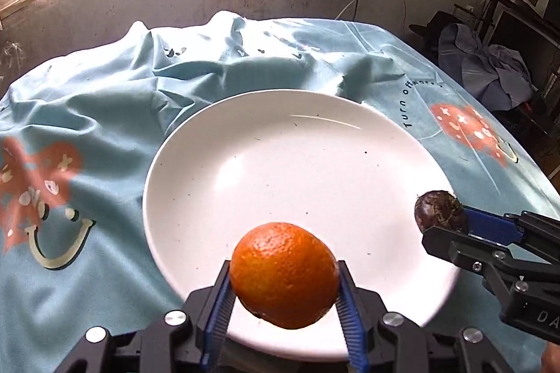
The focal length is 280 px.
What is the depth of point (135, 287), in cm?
15.7
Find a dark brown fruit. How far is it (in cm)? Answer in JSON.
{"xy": [436, 208], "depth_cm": 14.7}
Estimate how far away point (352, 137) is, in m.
0.279
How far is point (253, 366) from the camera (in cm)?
13.5
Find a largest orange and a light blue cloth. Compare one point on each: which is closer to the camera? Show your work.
Largest orange: pixel (284, 272), depth ≈ 9.2 cm
Light blue cloth: pixel (82, 125), depth ≈ 21.9 cm
Compare the depths: 9.2 < 21.9
Closer to the camera: largest orange
